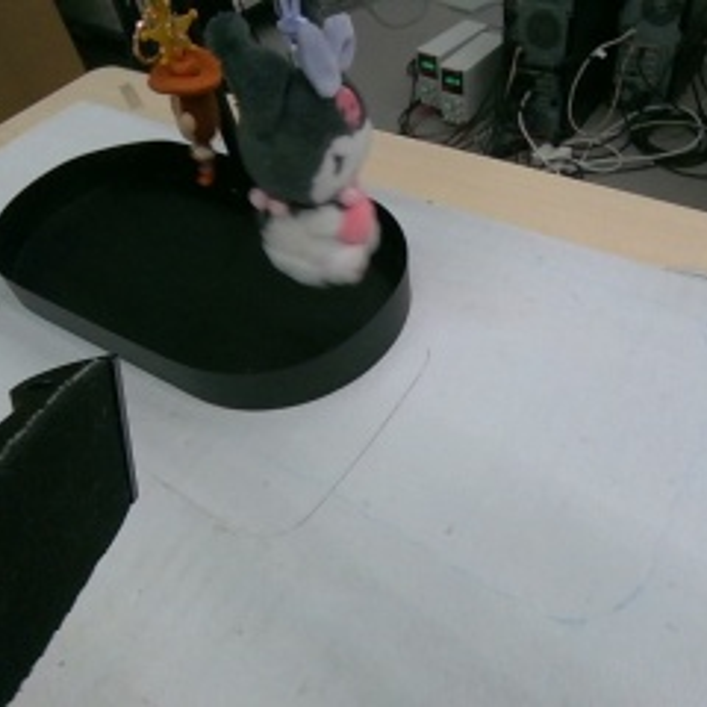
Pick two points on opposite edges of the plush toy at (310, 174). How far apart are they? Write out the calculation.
Real span ≈ 10.1 cm
Edges: (284, 58), (335, 282)
Span in the image = √((335 - 284)² + (282 - 58)²) = 230 px
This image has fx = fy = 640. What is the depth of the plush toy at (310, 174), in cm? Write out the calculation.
Depth = focal length × real span / span in the image = 640 × 10.1 / 230 = 28.1 cm
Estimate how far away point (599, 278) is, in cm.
35.2
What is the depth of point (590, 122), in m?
1.557
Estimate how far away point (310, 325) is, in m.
0.357
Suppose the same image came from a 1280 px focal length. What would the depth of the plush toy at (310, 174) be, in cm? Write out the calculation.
Depth = focal length × real span / span in the image = 1280 × 10.1 / 230 = 56.2 cm
